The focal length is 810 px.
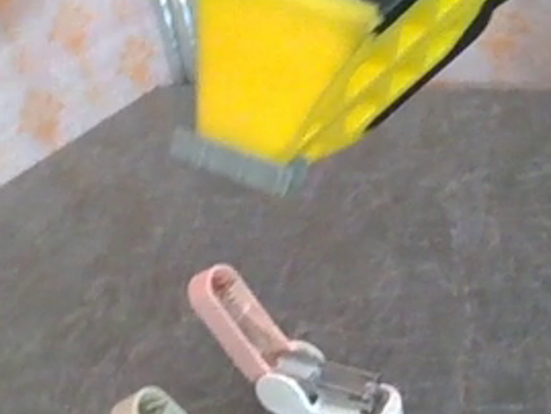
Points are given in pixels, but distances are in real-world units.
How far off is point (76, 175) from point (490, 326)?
41.2 cm

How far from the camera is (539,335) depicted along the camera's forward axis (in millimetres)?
398

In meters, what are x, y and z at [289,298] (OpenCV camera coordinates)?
(0.008, 0.053, 0.468)

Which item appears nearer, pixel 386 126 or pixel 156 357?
pixel 156 357

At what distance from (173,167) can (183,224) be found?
0.109m

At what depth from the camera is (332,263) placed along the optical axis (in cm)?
49.4

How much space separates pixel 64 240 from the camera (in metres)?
0.590

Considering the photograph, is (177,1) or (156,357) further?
(177,1)

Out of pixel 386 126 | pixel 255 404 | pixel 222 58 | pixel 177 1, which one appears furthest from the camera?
pixel 177 1

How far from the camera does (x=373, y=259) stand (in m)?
0.488

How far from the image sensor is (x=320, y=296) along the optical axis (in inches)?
18.28

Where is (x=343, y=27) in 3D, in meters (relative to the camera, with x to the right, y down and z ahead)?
(0.011, -0.030, 0.135)

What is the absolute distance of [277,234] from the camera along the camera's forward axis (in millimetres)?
540

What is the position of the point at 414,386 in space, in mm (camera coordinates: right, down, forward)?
(66, 86, 383)

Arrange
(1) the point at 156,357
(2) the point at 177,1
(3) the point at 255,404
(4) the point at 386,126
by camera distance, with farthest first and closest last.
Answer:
(2) the point at 177,1 > (4) the point at 386,126 > (1) the point at 156,357 > (3) the point at 255,404

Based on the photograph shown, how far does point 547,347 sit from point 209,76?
0.297 meters

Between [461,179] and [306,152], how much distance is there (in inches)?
16.70

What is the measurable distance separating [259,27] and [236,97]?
1.3cm

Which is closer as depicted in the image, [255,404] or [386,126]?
[255,404]

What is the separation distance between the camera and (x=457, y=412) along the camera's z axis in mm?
361

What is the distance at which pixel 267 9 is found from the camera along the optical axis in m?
0.138

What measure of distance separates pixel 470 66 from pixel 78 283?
420 millimetres

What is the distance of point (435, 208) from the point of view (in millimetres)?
531
